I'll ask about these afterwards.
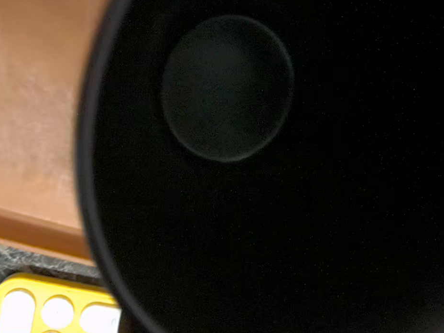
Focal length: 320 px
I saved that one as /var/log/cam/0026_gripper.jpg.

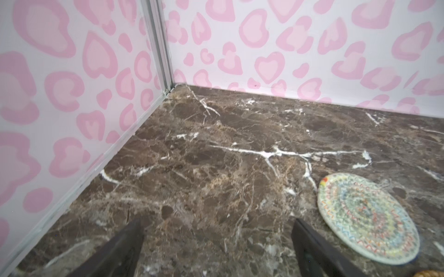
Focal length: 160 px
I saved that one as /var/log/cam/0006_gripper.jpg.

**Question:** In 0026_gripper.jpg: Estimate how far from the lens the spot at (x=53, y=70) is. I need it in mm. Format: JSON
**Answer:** {"value_mm": 128}

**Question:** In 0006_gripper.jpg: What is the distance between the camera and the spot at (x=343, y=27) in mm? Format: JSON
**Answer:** {"value_mm": 321}

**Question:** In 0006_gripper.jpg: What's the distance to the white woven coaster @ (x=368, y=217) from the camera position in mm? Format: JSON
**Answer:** {"value_mm": 193}

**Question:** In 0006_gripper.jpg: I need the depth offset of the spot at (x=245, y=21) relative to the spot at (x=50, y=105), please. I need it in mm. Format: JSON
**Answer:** {"value_mm": 125}

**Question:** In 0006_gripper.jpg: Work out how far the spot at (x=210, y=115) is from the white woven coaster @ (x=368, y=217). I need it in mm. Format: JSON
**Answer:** {"value_mm": 291}

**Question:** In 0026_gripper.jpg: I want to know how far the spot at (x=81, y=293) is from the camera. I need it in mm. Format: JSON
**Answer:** {"value_mm": 158}

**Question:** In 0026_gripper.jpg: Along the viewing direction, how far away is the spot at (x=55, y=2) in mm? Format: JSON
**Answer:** {"value_mm": 121}

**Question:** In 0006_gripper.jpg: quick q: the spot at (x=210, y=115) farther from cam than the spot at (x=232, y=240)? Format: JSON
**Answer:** {"value": true}

